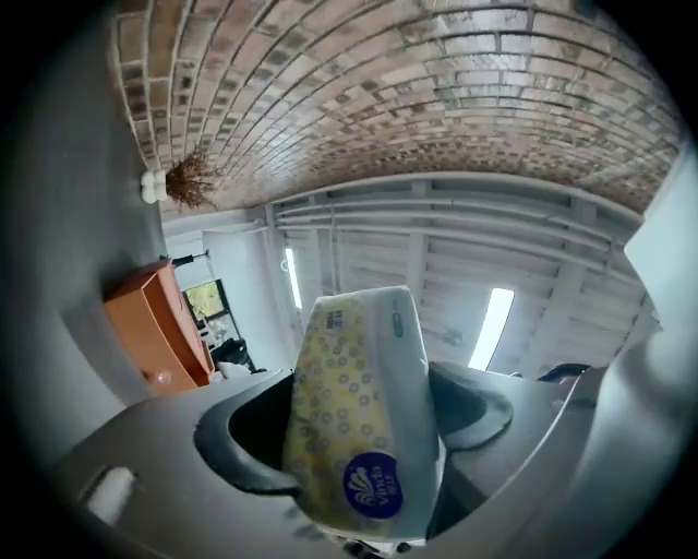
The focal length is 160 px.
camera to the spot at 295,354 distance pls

3901 millimetres.

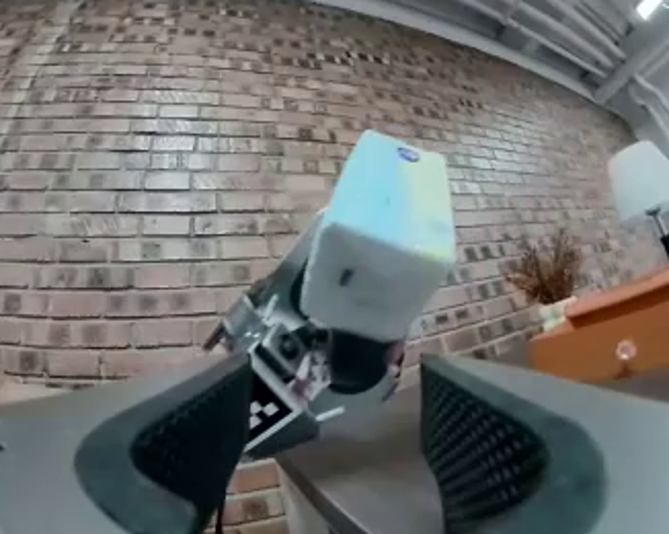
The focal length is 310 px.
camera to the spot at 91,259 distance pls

517 millimetres.

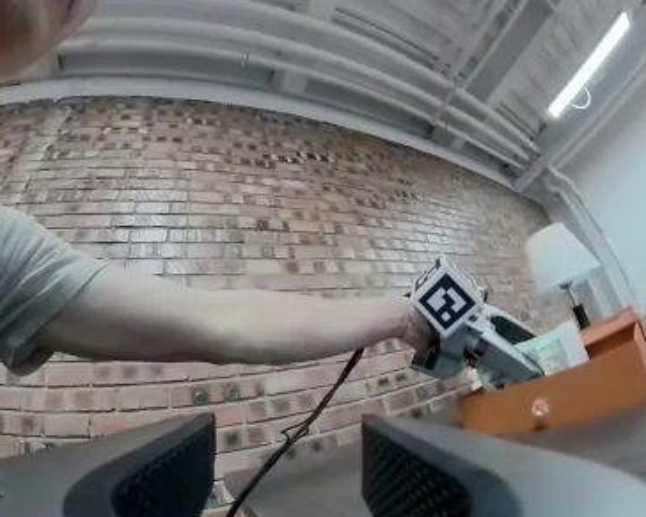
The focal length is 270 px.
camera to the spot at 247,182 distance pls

948 millimetres.

